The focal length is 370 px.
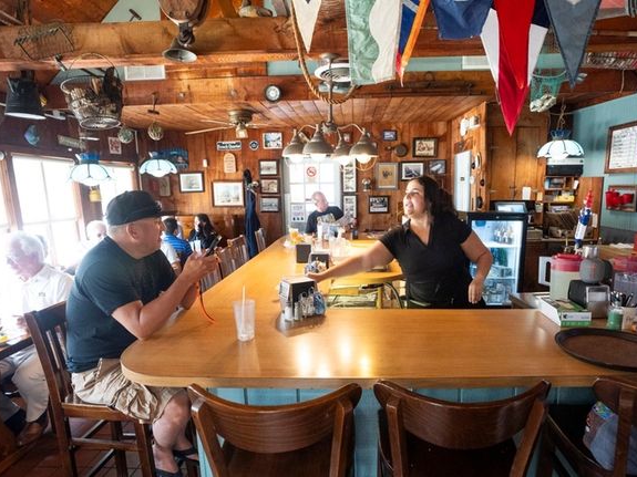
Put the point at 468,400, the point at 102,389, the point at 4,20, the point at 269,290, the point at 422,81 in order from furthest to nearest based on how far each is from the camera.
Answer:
the point at 422,81 → the point at 4,20 → the point at 269,290 → the point at 102,389 → the point at 468,400

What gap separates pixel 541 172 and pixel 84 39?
5.09 metres

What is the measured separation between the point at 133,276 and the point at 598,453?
1.91 metres

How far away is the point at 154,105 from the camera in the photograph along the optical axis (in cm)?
450

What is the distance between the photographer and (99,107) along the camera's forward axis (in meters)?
2.38

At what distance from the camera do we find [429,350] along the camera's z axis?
124cm

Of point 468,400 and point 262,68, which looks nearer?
point 468,400

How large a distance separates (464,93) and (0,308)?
452cm

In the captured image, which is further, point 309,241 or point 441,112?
point 441,112

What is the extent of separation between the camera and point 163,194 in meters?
7.01

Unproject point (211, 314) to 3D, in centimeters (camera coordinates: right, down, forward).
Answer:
(-49, 35, 174)

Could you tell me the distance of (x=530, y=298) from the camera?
6.12ft

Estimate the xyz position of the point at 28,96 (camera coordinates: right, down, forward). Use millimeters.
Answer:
(-2024, -997, 2770)

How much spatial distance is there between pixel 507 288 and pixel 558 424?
2686 mm

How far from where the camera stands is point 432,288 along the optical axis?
220 cm

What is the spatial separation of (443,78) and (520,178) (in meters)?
1.83

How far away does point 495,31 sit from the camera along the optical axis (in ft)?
5.51

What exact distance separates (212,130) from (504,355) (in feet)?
21.0

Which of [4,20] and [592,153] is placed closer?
[4,20]

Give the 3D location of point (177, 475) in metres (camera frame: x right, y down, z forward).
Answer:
(-0.61, 1.04, 1.67)

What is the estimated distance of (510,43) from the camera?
4.93 ft

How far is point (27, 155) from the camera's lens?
430 cm

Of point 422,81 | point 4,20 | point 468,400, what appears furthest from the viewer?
point 422,81
